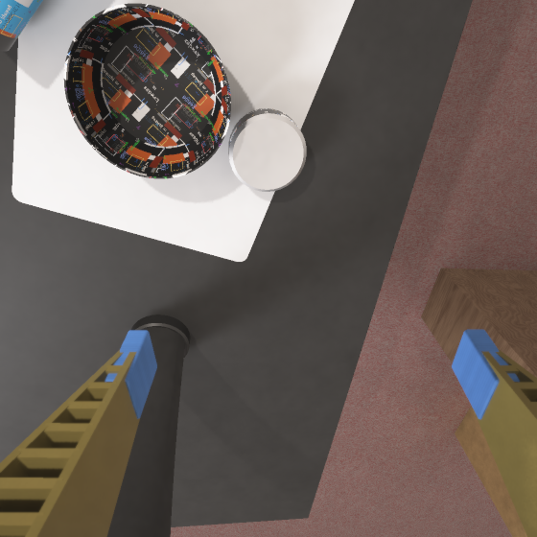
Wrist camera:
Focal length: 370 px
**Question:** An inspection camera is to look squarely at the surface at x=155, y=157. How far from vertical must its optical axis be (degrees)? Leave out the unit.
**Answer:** 69

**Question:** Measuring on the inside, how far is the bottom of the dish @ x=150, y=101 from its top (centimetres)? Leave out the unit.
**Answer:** 5.9

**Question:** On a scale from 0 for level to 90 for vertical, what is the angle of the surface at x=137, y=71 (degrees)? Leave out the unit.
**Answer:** 0

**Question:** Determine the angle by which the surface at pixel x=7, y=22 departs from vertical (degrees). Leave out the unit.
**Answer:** 31

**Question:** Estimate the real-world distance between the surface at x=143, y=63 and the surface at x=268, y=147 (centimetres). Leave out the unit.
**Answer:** 14.7

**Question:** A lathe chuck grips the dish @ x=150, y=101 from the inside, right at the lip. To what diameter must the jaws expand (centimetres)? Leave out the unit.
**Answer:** 14.2

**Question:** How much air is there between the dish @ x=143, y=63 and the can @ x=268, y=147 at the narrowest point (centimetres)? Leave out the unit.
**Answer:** 1.3

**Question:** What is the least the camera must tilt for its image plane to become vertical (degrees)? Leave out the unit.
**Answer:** 56

